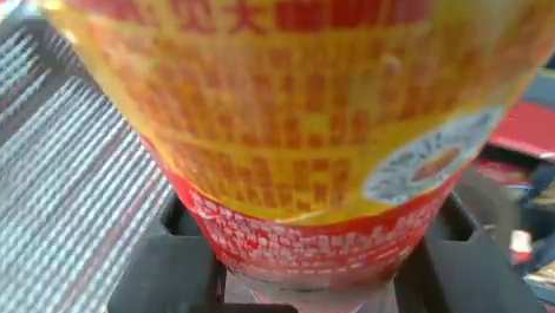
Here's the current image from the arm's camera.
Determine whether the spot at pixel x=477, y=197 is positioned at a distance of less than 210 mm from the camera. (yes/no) No.
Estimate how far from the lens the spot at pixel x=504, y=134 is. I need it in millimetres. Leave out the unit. 348
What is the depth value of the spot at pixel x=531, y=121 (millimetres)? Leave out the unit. 336
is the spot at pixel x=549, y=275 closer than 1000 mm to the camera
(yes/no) Yes.
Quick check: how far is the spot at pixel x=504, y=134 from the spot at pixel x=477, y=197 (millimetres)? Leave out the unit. 63
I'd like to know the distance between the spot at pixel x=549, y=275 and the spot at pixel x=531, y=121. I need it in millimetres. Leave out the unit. 427
